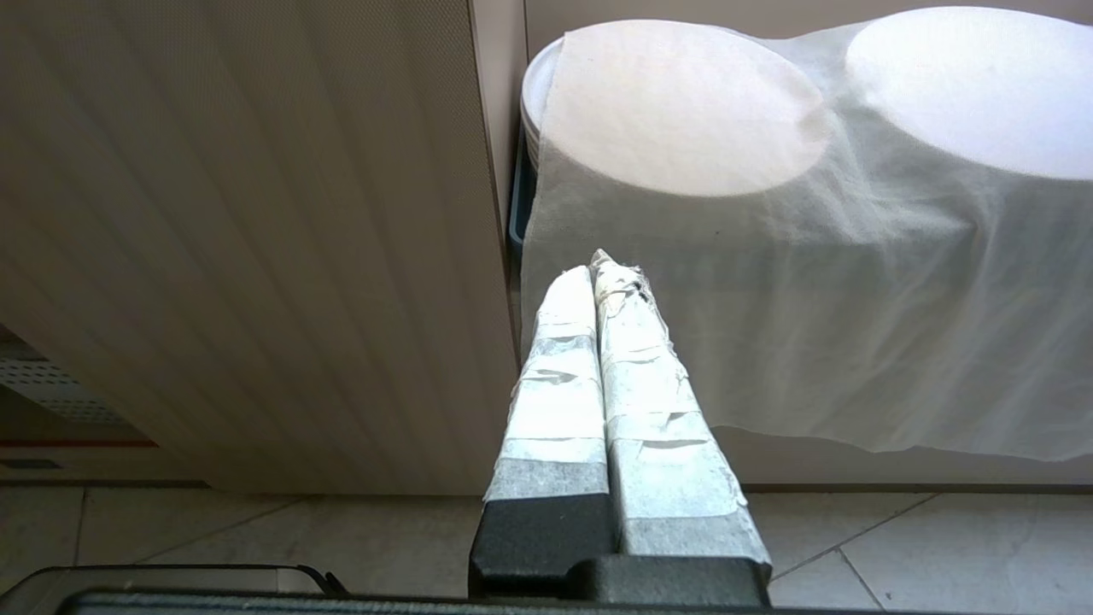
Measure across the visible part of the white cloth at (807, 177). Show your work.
Physical size ≈ 38.0 cm
Opposite edges: (807, 35), (807, 435)
Size in the image = 435 - 35 = 400 px
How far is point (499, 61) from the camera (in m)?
0.33
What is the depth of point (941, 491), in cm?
70.1
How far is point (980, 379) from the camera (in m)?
0.47
